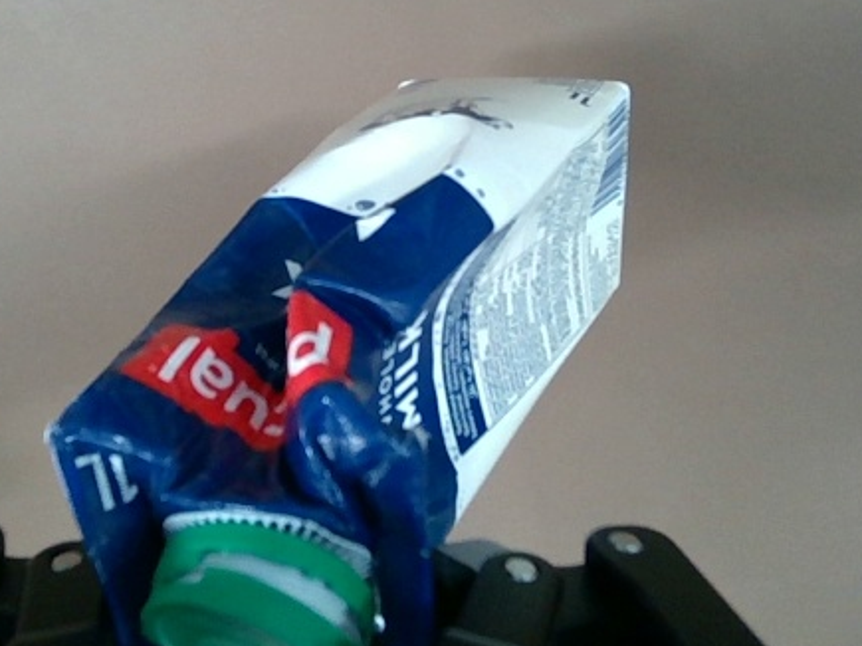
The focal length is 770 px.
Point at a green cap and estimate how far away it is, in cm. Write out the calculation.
Pixel: (256, 607)
Edges: (147, 606), (373, 606)
Size in the image = 373 − 147 = 226 px
Physical size ≈ 2.8 cm
Depth = focal length × physical size / size in the image = 770 × 2.8 / 226 = 9.5 cm
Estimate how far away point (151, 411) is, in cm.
9.6
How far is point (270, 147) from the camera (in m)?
0.422
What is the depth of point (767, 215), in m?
0.408
